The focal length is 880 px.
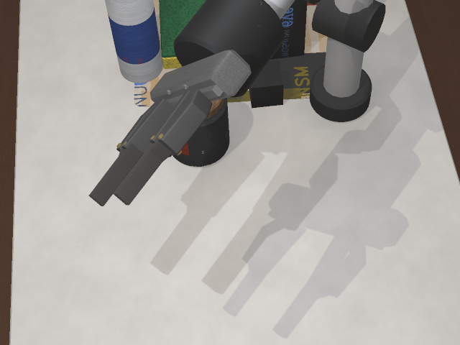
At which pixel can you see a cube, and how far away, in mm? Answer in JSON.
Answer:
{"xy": [267, 87], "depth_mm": 1138}

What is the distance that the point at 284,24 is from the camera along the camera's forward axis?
115.9cm

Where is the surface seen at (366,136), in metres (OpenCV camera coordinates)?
(0.178, -0.047, 1.140)

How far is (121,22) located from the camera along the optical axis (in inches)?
43.39

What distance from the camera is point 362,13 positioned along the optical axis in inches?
39.61

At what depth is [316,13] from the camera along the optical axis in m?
1.026

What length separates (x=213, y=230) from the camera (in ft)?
3.516

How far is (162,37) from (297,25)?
0.186 metres

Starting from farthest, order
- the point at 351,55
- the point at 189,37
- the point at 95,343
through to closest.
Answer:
the point at 351,55
the point at 95,343
the point at 189,37

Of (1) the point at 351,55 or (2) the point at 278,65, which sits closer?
(1) the point at 351,55

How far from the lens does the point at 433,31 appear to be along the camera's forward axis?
2.333 m

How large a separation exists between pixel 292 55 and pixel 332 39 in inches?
6.51

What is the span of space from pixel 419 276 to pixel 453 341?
8.7 centimetres

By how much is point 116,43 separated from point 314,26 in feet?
0.892

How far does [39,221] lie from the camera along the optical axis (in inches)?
42.81

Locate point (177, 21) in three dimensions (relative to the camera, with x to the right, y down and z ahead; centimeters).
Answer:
(-7.4, -21.0, 121.9)

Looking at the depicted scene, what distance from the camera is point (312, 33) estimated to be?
4.067ft

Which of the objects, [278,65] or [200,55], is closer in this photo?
[200,55]
